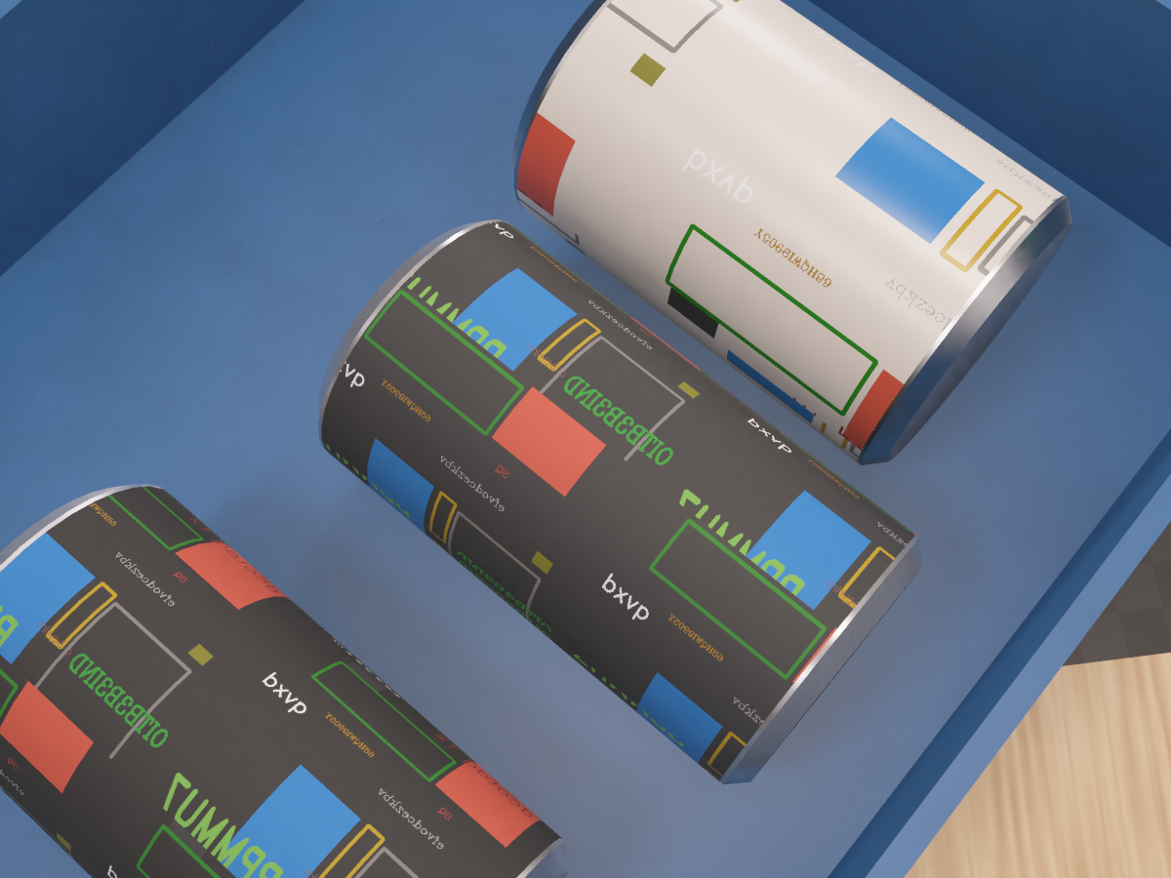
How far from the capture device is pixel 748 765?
300 millimetres

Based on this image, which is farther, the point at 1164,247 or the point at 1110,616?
the point at 1164,247

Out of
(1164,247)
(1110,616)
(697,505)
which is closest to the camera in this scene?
(697,505)

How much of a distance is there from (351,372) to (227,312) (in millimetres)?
82

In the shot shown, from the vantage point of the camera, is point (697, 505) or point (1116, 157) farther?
point (1116, 157)

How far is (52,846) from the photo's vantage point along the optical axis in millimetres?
337

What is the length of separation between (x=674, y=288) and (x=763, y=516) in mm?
65

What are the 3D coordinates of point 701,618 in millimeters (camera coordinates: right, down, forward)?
(22, 35, 293)

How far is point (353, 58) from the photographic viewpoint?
410 mm

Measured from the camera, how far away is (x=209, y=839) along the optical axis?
27.5 centimetres

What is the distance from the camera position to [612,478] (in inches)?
11.76

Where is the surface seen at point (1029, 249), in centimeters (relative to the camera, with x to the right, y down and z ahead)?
(9.1, -3.9, 31.0)

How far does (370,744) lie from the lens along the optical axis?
0.29 meters

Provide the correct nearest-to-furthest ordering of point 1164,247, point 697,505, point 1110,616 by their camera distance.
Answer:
1. point 697,505
2. point 1110,616
3. point 1164,247

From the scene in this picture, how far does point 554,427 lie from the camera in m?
0.30

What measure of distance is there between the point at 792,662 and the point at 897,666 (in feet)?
0.24

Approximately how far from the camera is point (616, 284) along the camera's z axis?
386 millimetres

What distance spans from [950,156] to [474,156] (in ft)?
0.44

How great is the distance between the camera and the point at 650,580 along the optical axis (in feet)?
0.97

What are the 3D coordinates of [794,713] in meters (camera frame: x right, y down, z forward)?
(0.040, 0.053, 0.291)

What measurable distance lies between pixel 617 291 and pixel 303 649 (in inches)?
5.26

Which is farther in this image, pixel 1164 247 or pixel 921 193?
pixel 1164 247

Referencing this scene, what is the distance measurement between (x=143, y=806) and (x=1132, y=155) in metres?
0.27
